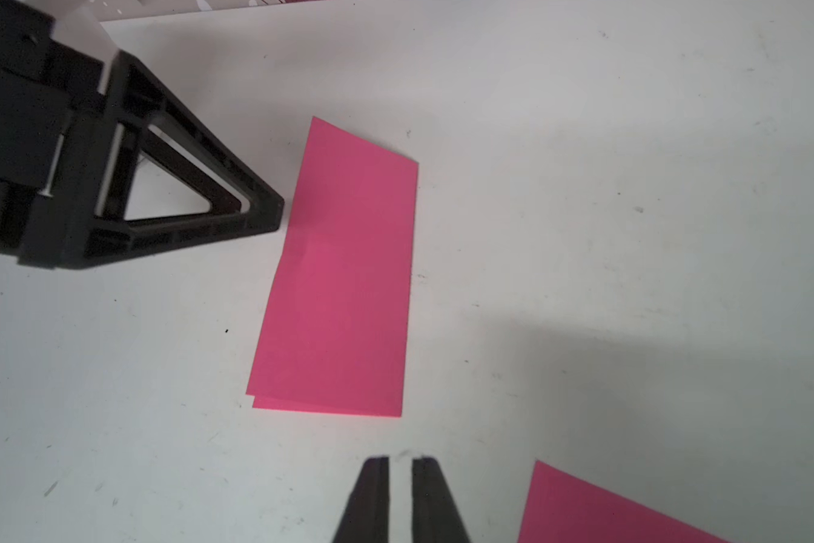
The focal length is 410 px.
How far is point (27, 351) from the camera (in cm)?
26.3
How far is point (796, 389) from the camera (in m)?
0.158
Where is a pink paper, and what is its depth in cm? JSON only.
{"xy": [330, 348], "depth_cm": 20.0}
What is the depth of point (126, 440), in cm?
21.4
